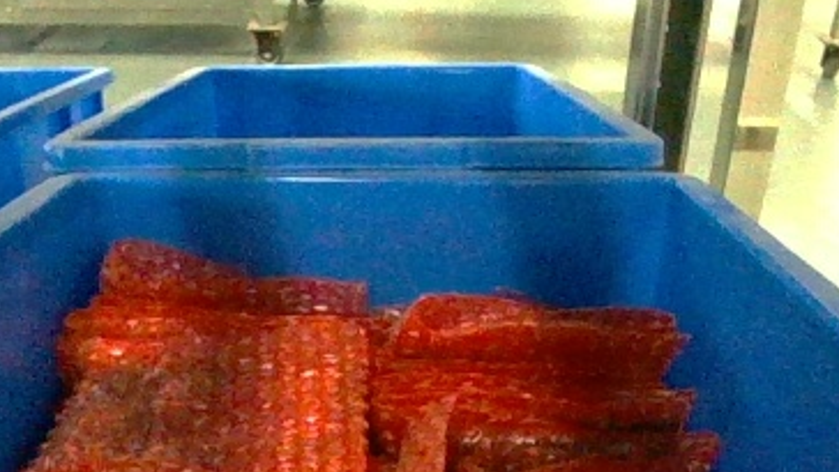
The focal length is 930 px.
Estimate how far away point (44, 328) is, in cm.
43.5
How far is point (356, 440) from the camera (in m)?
0.374
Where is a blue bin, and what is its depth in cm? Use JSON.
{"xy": [482, 113], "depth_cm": 95.5}
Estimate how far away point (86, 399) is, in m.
0.411
